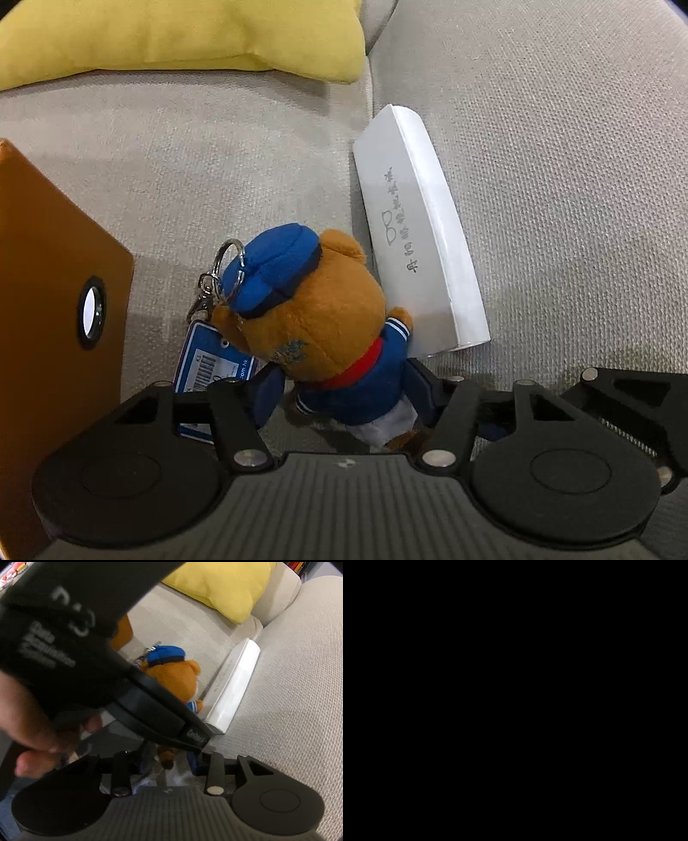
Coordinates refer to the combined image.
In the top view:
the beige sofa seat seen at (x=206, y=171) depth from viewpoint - 5 inches.
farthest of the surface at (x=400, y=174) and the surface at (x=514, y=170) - The surface at (x=400, y=174).
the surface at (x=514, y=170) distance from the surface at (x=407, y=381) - 4 inches.
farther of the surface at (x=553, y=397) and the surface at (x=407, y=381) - The surface at (x=407, y=381).
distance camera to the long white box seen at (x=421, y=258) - 5 inches.
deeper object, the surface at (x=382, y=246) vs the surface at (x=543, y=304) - The surface at (x=382, y=246).
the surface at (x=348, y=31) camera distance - 5 inches.
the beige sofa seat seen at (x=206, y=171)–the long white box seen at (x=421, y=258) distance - 4 inches.
